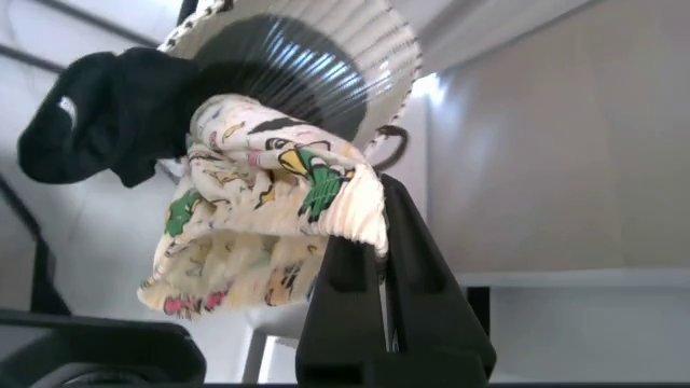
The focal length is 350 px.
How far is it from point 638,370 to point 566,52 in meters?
0.855

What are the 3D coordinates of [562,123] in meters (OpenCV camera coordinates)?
(0.625, -0.199, 0.972)

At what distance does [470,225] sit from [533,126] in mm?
356

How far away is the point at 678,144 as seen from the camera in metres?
0.766

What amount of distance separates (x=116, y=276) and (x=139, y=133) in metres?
0.508

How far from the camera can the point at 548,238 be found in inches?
36.67

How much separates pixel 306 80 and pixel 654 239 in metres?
0.872

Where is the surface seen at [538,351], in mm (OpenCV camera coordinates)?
(573, 462, 996)

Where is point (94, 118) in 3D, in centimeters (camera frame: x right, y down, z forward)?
(-25.6, -7.8, 35.5)

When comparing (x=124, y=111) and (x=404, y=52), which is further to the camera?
(x=404, y=52)

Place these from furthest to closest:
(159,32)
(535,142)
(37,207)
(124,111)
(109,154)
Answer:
(535,142)
(159,32)
(37,207)
(109,154)
(124,111)

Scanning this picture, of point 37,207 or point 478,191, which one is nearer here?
point 37,207

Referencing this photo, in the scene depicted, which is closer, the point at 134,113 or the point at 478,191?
the point at 134,113

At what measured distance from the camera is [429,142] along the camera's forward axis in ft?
4.387

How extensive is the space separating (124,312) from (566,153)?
115.0 cm

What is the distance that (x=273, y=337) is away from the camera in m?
0.753

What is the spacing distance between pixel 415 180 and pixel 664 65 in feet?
2.384

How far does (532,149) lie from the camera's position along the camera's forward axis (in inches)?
40.36

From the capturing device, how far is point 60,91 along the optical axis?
34.8 centimetres

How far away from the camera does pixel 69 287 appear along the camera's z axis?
66.1 cm

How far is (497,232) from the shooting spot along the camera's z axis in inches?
41.29

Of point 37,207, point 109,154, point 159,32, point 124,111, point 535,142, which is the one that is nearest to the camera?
point 124,111

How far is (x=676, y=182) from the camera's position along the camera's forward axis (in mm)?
753
